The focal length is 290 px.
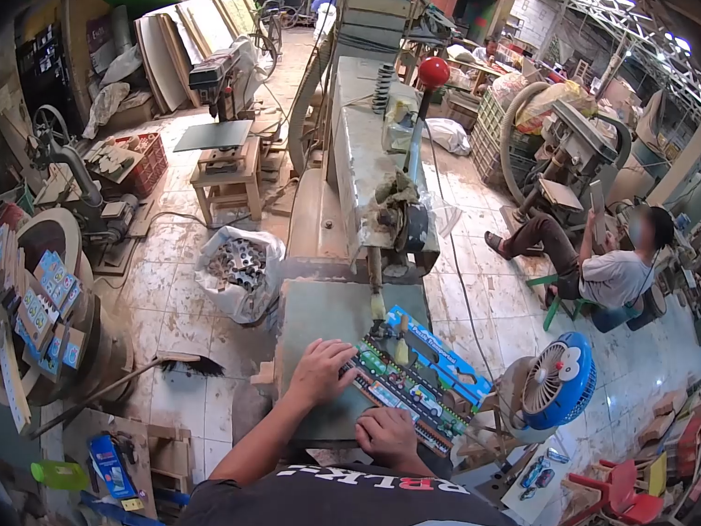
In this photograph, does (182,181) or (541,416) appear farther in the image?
(182,181)

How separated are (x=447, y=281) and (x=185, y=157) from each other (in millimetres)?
2143

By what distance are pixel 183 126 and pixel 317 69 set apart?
1.941 m

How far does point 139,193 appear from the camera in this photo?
1.604 m

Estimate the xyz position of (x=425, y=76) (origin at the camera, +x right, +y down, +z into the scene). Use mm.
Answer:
(68, -178, 222)

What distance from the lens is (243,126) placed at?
124.1 cm

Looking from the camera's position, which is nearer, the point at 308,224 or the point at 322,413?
the point at 322,413

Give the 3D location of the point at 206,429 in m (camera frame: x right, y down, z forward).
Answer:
(-0.646, 0.722, 0.982)

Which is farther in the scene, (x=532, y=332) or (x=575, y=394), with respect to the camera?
(x=532, y=332)

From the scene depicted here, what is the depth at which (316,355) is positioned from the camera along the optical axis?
0.539 m

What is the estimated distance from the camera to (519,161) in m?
1.976

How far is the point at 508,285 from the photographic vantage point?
1602 millimetres

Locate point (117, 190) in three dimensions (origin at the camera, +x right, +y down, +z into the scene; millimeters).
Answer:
(-1545, -475, 1369)

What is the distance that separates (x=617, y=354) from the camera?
129.7 centimetres

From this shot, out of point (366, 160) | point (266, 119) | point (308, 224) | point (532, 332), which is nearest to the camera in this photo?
point (366, 160)

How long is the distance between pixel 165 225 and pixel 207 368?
39.96 inches

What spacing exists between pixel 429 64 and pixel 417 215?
0.499 feet

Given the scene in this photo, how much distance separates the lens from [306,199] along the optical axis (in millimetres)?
1075

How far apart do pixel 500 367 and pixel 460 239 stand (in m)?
0.831

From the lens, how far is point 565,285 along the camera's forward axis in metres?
1.222

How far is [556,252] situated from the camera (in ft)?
4.227

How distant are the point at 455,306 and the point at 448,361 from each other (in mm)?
956

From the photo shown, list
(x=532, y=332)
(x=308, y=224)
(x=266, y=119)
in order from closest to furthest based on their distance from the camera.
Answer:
(x=308, y=224), (x=532, y=332), (x=266, y=119)
